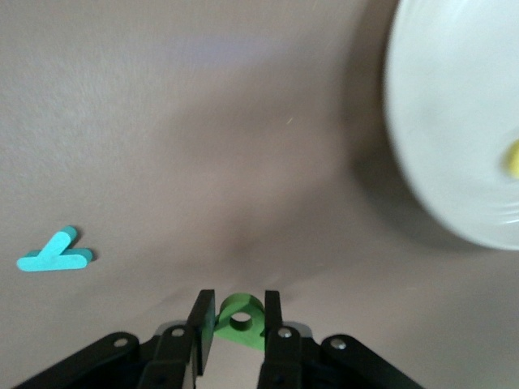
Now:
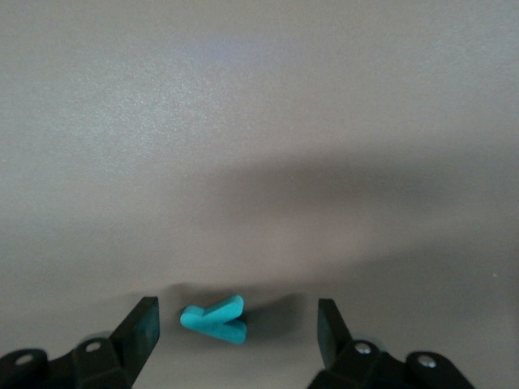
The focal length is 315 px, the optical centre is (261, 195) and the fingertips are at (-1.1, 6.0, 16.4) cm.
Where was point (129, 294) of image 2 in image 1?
out of view
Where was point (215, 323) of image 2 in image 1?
[52, 257]
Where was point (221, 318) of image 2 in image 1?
[56, 251]
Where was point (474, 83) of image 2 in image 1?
out of view
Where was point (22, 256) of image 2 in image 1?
out of view
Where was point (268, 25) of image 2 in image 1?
out of view
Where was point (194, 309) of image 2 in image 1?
[29, 252]
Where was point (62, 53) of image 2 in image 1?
out of view
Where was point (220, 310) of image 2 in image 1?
[50, 244]
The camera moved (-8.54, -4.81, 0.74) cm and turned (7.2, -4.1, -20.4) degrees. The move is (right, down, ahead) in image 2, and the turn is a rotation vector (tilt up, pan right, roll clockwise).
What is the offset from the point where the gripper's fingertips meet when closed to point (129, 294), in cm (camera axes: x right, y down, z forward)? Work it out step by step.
Same point in image 1: out of view, so can't triangulate
Depth ≈ 17.0 cm
Right of the camera = (x − centre x) × depth ÷ focal length = (129 − 261) × 17.0 ÷ 315 = -7.1 cm
Down from the camera = (y − centre y) × depth ÷ focal length = (294 − 195) × 17.0 ÷ 315 = 5.3 cm
From the fingertips = (right, down, depth) − fingertips = (-7.1, 5.3, 17.0) − (-1.1, 6.0, 16.4) = (-6.0, -0.7, 0.6) cm
Would the fingertips close on that exact spot? no
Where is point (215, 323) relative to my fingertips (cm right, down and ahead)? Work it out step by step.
Same point in image 1: (52, 257)
Lens distortion: small
With the camera's turn undone = (52, 257) rotated by (-7.2, 4.1, 20.4) degrees = (65, 223)
Shift in x = 65 − 215 = -150 px
Pixels from centre = 65 − 261 = -196 px
Depth = (focal length × move right − pixels from centre × move ahead) ÷ shift = (315 × (-8.54) − (-196) × 0.74) ÷ (-150) = (-2690.1 − (-145.04)) ÷ (-150) = -2545.06 ÷ (-150) = 17.0 cm
Right of the camera = (x − centre x) × depth ÷ focal length = (215 − 261) × 17.0 ÷ 315 = -2.5 cm
Down from the camera = (y − centre y) × depth ÷ focal length = (323 − 195) × 17.0 ÷ 315 = 6.9 cm
From the fingertips = (right, down, depth) − fingertips = (-2.5, 6.9, 17.0) − (-1.1, 6.0, 16.4) = (-1.4, 0.9, 0.6) cm
Would the fingertips close on that exact spot? yes
